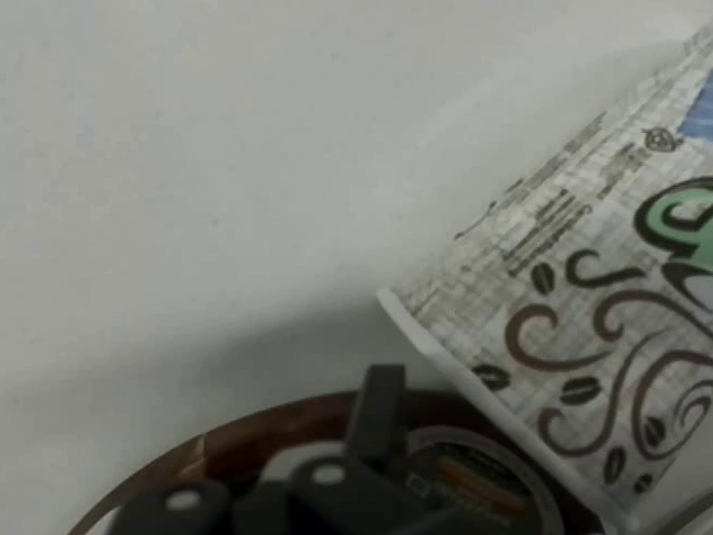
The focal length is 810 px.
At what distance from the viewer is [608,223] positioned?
168 millimetres

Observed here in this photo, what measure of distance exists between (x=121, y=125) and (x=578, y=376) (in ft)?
0.397

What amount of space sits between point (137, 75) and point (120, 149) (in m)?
0.018

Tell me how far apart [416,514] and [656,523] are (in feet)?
0.781

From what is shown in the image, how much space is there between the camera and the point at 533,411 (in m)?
0.159

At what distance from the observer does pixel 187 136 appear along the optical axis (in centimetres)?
20.4

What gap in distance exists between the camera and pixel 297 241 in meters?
0.220

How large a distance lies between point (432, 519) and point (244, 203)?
0.132 metres

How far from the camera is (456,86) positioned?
21.1cm

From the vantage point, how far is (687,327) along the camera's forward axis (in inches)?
6.38

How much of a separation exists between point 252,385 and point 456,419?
2.33 inches

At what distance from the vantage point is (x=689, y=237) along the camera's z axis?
16.3cm

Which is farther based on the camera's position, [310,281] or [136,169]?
[310,281]

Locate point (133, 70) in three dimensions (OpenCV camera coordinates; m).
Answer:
(-0.050, -0.045, 0.196)

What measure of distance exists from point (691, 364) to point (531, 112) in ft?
0.283

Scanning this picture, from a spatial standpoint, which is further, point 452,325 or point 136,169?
point 136,169

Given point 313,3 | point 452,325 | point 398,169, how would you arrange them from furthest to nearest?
point 398,169 → point 313,3 → point 452,325

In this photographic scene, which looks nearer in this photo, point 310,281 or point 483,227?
point 483,227

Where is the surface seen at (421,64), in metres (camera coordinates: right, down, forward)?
(0.017, -0.052, 0.207)

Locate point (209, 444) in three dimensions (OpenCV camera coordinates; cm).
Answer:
(-3.9, 4.8, 22.4)

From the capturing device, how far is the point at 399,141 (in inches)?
8.43

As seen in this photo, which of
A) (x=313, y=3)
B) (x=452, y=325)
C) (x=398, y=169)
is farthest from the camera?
(x=398, y=169)

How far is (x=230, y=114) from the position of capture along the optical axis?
0.204m
